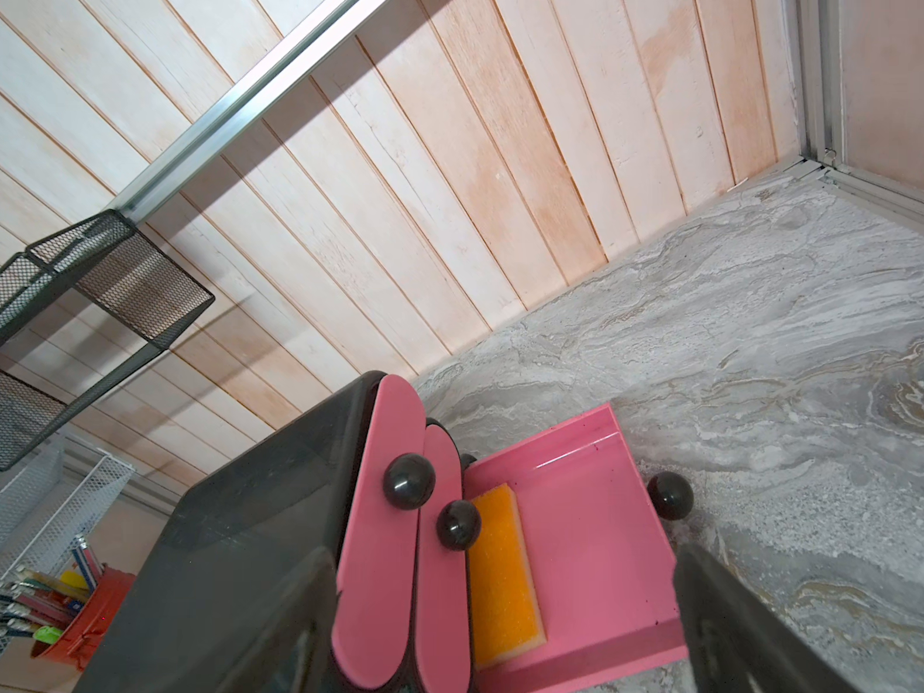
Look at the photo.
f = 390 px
**Question:** What's the z-distance of the black knob at (x=410, y=474) from the camera?
**Answer:** Approx. 23.7cm

**Question:** What's the z-distance of the sponge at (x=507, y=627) from the camera?
**Answer:** Approx. 27.7cm

**Question:** Which way in the onboard image, up or down, gets the tool pointing at the sponge?
**Answer:** Down

**Question:** Lateral offset, tool tip to the sponge?
**Answer:** 0.3cm left

**Question:** Tell me the sideways distance I'd have to cover to line up with the black knob at (x=410, y=474).
**Answer:** 6.2cm left

